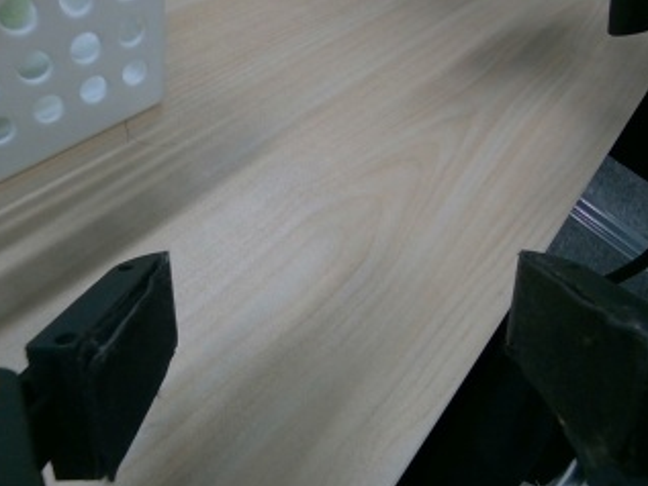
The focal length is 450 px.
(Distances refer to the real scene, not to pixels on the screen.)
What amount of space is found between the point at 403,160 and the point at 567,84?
0.441 ft

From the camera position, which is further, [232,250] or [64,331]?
[232,250]

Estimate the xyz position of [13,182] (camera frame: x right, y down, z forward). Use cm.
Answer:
(-9.9, -1.9, 13.7)

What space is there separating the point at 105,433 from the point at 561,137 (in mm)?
236

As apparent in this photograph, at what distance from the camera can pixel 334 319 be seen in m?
0.143

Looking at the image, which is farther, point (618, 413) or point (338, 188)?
point (338, 188)

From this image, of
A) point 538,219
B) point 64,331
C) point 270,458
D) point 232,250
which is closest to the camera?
point 64,331

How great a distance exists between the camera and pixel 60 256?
129 millimetres

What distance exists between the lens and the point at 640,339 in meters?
0.062

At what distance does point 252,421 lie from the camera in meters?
0.121

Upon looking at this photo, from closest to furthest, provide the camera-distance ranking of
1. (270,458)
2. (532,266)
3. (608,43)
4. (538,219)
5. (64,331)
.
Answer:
(64,331) < (532,266) < (270,458) < (538,219) < (608,43)

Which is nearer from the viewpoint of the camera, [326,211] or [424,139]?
[326,211]

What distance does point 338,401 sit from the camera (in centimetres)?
13.0

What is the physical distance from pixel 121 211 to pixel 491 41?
8.79 inches

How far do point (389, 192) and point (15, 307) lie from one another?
0.131 meters

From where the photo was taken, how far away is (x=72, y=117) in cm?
13.7

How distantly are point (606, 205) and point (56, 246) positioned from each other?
1.494 meters

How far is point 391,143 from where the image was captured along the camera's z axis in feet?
0.629

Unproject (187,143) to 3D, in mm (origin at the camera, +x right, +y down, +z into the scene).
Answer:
(-51, -37, 163)

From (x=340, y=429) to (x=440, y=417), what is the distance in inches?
1.30

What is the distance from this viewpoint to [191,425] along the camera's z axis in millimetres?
116

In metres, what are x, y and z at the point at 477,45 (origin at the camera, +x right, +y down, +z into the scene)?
(0.085, -0.110, 0.249)

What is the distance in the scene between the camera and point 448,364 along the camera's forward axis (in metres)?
0.145
